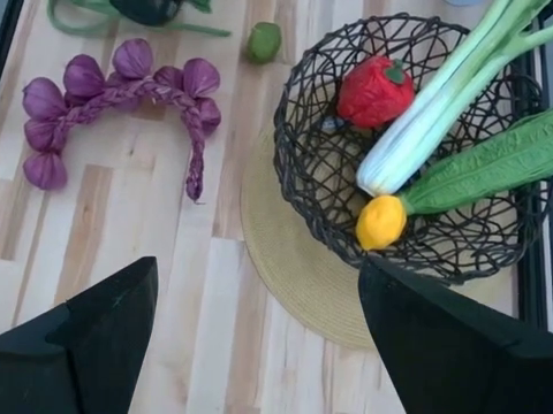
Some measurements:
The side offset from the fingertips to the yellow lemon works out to 0.172 meters to the right.
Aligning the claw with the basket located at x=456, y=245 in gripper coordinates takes 0.272 meters to the right and 0.143 meters down.
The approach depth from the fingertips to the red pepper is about 0.354 meters.
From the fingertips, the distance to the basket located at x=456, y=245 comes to 0.435 meters.
